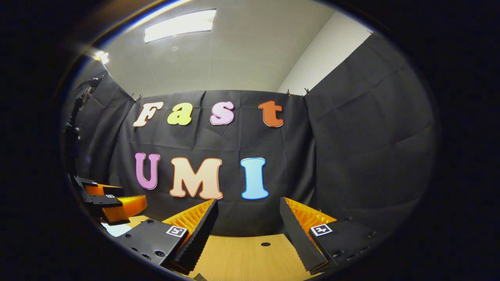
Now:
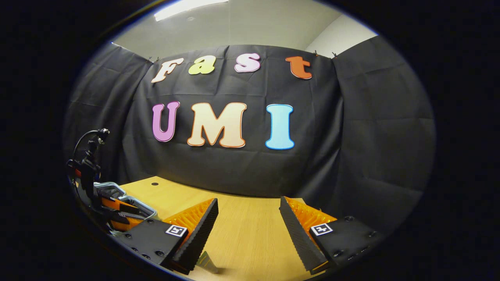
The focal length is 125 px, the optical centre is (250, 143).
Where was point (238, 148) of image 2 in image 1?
[217, 199]
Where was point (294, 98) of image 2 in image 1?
[266, 150]
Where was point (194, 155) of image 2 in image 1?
[177, 204]
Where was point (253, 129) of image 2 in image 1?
[229, 183]
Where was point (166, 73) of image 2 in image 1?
[147, 118]
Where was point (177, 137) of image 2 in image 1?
[160, 187]
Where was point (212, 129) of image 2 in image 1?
[191, 183]
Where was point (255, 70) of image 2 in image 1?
[229, 122]
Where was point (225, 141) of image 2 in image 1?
[204, 193]
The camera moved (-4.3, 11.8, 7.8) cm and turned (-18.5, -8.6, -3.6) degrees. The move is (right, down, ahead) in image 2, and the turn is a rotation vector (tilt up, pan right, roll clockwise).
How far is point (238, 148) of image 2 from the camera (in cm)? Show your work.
Same point in image 1: (217, 199)
Lens distortion: too large to triangulate
Depth ≈ 72.1 cm
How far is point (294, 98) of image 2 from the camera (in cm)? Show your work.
Same point in image 1: (266, 150)
Lens distortion: too large to triangulate
Depth ≈ 73.4 cm
